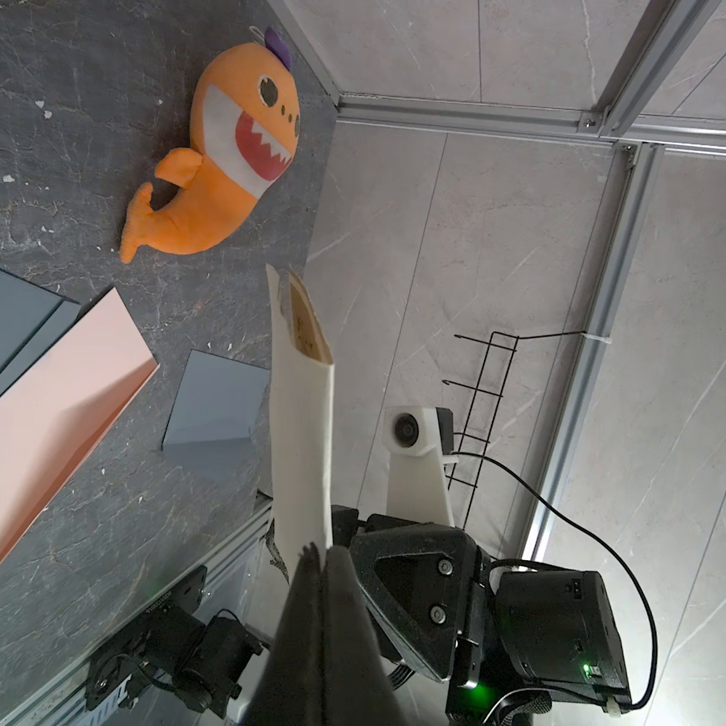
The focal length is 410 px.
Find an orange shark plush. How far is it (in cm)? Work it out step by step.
Pixel: (215, 170)
Edges: (171, 254), (286, 48)
Size in pixels = √((286 - 171)² + (254 - 48)²) = 236 px
Physical size ≈ 21.6 cm
Distance from the camera = focal length · physical size / size in pixels = 410 · 21.6 / 236 = 37.5 cm
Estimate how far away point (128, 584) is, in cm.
49.4
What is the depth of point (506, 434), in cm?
68.8
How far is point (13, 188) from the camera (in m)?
0.28
